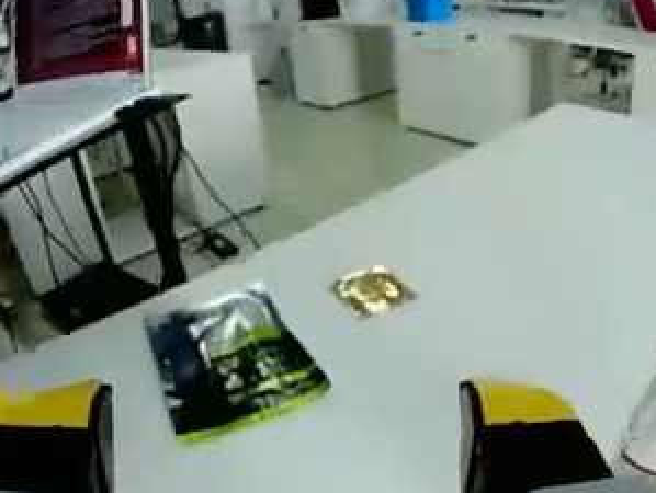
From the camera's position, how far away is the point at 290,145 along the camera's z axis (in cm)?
310.3

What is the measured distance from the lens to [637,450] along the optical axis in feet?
0.533

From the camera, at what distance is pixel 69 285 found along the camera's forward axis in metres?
1.623

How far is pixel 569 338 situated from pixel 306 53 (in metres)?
3.611

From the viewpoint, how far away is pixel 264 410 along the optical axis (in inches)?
12.53

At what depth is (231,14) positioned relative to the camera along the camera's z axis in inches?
149.04

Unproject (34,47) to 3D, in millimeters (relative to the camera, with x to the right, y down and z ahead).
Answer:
(-395, -261, 493)

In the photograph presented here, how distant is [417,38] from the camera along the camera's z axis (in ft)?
9.030

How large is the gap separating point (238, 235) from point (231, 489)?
1903 mm

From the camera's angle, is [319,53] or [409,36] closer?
[409,36]

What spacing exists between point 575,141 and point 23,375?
0.866m

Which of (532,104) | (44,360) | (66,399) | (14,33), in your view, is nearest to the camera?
(66,399)

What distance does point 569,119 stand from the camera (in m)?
0.839

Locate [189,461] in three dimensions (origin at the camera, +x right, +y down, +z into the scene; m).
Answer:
(-0.089, 0.149, 0.283)

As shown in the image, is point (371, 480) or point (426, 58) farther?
point (426, 58)

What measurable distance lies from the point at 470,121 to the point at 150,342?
9.232 feet

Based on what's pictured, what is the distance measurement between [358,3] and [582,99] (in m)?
1.885

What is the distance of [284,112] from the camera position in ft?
12.502

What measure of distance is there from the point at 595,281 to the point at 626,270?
0.156ft

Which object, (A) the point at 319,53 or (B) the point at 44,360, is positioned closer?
(B) the point at 44,360

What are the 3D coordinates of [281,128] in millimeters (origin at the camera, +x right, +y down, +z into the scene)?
(-347, -902, 3456)

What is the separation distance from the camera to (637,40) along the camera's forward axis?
2108mm

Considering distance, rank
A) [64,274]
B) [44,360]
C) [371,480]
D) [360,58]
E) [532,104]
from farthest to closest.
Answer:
[360,58]
[532,104]
[64,274]
[44,360]
[371,480]
